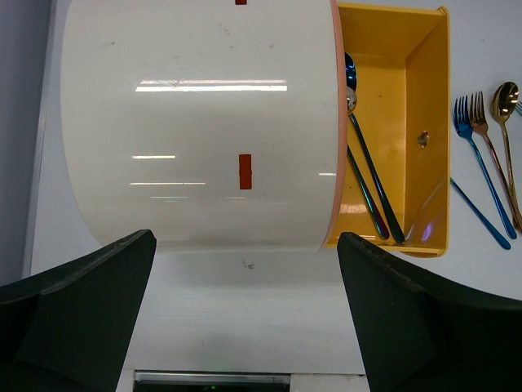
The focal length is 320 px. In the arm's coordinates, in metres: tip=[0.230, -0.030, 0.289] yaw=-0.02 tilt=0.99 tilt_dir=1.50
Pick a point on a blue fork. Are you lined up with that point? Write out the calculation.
Blue fork: at (461, 116)
Spot straight below the gripper: (242, 236)
Error right in the picture ≈ 0.314 m
Error up in the picture ≈ 0.170 m
Picture right, in the arm's axes = (cos(yaw), sin(yaw)) = (cos(-0.02), sin(-0.02)) = (1.000, -0.020)
Picture up, in the arm's axes = (-sin(yaw), cos(yaw)) = (0.020, 1.000)
Move = error right × picture right + error up × picture up = 0.314 × (1.000, -0.020) + 0.170 × (0.020, 1.000) = (0.317, 0.164) m
Goal = tip + move = (0.230, -0.030) + (0.317, 0.164) = (0.547, 0.134) m
Length of the move = √(0.317² + 0.164²) = 0.357 m
Lined up (within 0.02 m)? 0.357 ≥ 0.02, so no
